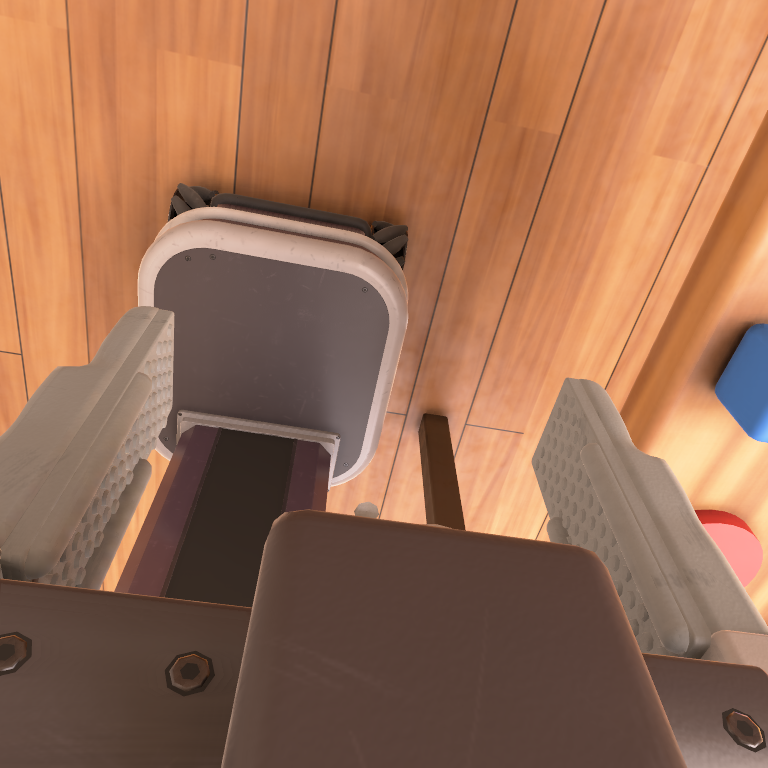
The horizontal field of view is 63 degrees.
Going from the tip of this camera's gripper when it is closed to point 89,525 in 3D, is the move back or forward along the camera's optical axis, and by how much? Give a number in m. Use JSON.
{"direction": "back", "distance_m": 0.052}

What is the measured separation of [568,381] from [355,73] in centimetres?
96.0

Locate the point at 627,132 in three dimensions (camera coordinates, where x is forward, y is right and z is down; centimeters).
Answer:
(102.9, 39.9, -41.2)

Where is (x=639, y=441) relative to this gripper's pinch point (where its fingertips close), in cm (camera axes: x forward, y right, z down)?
(27.5, 18.0, 3.8)

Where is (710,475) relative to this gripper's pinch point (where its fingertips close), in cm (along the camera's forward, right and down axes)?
(28.4, 23.4, 6.2)

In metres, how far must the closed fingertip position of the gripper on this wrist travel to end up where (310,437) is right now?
0.891

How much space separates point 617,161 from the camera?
3.458ft

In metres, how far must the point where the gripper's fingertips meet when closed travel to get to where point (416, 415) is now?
1.178

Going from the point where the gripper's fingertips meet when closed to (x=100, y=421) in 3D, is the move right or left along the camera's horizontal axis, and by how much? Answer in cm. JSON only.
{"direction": "left", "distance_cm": 4.4}

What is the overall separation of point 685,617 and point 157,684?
0.077 meters

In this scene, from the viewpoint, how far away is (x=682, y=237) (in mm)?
1126

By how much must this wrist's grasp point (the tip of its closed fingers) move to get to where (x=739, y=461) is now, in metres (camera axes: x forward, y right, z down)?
(0.277, 0.251, 0.052)

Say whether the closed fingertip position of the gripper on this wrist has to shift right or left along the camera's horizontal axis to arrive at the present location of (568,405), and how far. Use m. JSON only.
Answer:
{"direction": "right", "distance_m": 0.048}

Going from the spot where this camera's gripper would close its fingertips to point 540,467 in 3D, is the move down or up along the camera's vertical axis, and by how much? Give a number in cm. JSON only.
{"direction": "down", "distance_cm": 1.9}

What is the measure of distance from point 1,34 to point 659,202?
3.563 feet

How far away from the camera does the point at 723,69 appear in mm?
980

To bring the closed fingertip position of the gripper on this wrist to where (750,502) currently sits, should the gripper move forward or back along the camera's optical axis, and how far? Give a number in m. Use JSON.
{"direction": "forward", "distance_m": 0.298}

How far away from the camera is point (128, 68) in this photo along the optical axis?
97.2 cm

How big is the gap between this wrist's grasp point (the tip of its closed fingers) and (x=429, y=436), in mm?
1109

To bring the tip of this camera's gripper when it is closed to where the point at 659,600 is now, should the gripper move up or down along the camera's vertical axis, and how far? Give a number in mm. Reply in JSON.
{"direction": "down", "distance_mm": 33}
